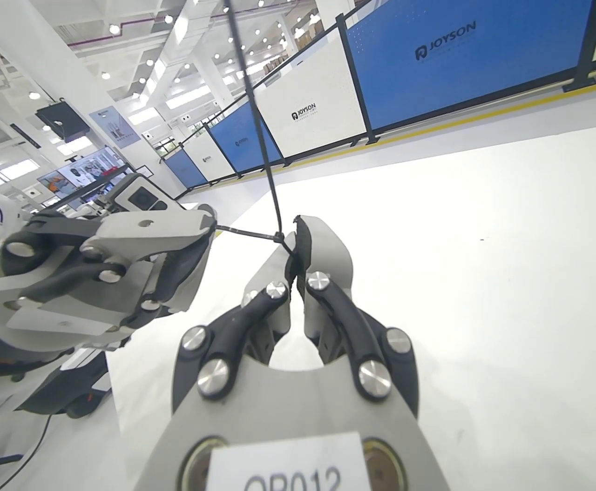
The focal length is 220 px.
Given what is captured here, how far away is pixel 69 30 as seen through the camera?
164.89 inches

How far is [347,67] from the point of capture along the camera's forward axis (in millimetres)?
2003

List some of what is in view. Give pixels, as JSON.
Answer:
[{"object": "thin black zip tie", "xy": [254, 106]}]

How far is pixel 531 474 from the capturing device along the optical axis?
111mm

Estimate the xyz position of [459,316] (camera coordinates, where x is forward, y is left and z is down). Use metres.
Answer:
(0.185, -0.139, 0.072)

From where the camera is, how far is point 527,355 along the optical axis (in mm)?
148

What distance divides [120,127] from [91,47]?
2002mm

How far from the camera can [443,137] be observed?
5.491 ft

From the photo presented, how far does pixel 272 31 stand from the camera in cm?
549.3

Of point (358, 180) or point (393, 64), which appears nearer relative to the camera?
point (358, 180)

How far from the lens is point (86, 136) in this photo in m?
4.26

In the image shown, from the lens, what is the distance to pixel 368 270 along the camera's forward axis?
0.873 feet

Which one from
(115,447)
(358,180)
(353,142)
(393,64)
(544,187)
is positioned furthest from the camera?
(353,142)

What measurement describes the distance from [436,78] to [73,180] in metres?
5.64

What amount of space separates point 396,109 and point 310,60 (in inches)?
39.96

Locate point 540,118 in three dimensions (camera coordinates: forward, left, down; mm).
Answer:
(1320, -1505, -740)

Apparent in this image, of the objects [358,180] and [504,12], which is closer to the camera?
[358,180]

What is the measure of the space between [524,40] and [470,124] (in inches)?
21.08
